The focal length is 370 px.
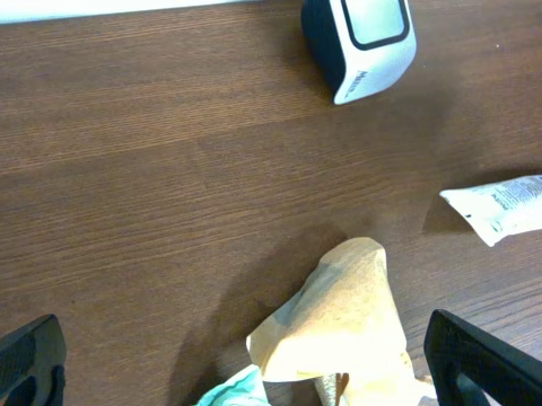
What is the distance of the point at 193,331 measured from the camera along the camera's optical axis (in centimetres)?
31.1

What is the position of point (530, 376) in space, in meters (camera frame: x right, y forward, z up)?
(0.045, 0.067, -0.030)

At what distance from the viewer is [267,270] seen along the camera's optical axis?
1.126 feet

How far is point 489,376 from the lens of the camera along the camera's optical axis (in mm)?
74

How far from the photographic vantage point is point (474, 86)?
0.48m

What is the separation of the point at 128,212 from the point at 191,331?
0.386 feet

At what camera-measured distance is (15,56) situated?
1.060 ft

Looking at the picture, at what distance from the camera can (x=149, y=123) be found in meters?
0.34

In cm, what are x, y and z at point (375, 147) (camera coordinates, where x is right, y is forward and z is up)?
(11.4, 41.1, 6.1)

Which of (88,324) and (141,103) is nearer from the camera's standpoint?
(88,324)

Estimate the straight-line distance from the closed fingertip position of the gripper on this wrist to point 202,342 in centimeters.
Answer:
23.8

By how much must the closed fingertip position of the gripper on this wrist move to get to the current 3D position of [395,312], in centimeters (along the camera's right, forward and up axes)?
(10.5, 20.1, -5.3)

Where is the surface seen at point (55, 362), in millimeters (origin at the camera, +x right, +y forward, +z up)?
(-55, 89, -41)

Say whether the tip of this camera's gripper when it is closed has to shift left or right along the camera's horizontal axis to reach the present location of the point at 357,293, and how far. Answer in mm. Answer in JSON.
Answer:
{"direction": "right", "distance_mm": 76}

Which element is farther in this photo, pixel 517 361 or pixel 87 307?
pixel 87 307

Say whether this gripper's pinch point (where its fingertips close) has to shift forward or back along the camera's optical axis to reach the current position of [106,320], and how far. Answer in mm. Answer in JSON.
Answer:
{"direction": "forward", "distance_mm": 199}

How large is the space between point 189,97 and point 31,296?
0.23 meters

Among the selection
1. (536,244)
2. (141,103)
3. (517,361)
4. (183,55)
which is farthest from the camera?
(536,244)

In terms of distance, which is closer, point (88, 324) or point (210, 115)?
point (88, 324)

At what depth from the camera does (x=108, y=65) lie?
34.6 centimetres

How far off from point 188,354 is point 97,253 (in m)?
0.12

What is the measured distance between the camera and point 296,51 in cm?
41.2

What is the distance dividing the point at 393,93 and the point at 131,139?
11.76 inches

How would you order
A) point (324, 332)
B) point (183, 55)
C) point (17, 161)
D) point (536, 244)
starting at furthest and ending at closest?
1. point (536, 244)
2. point (183, 55)
3. point (17, 161)
4. point (324, 332)

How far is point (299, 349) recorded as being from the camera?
280mm

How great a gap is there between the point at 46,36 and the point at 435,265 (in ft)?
1.48

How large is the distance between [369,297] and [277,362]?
89 millimetres
